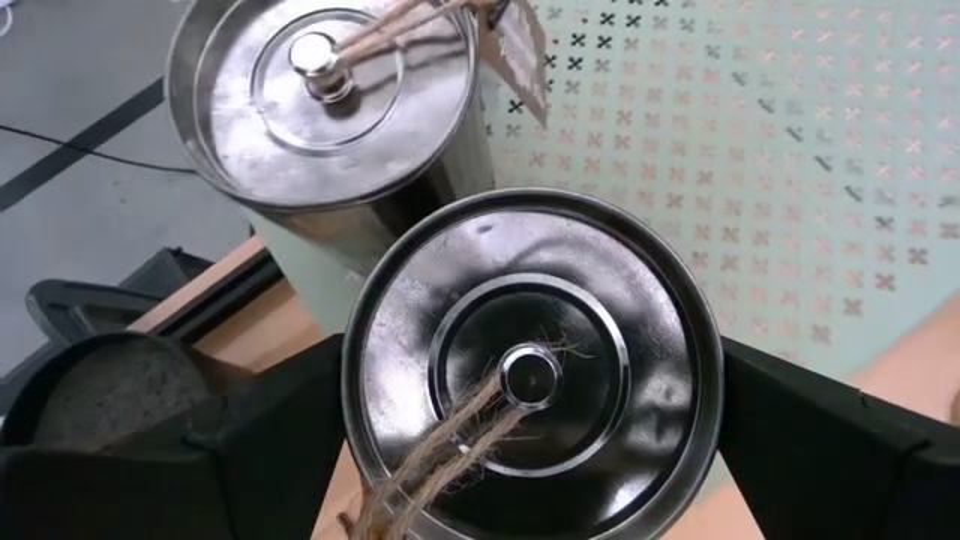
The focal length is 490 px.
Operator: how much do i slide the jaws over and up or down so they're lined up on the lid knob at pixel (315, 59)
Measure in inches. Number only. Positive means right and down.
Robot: [-1.9, -2.5]
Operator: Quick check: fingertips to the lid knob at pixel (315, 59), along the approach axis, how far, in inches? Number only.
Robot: 1.0
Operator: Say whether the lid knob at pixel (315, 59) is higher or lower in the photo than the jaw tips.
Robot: higher
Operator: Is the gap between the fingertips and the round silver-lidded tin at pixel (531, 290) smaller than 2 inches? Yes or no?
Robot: yes
